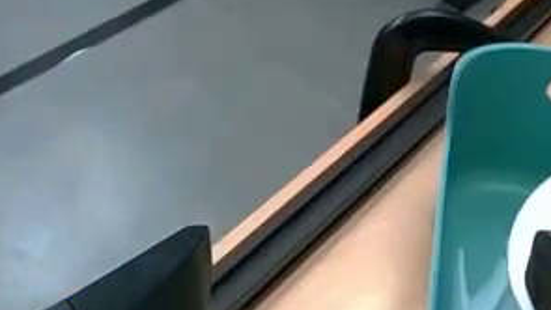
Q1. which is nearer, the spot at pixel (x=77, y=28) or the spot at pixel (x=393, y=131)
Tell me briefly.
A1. Closer: the spot at pixel (x=393, y=131)

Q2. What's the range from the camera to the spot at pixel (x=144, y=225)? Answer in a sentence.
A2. That's 1.34 m.

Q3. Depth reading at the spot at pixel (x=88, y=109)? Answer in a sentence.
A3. It's about 1.59 m away.

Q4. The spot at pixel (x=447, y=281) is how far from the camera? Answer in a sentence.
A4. It's roughly 0.27 m from the lens.

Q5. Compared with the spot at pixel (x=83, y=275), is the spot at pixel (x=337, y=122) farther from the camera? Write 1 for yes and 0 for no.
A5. 1

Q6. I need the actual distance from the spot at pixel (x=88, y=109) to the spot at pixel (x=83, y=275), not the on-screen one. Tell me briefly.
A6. Roughly 0.50 m in a straight line.

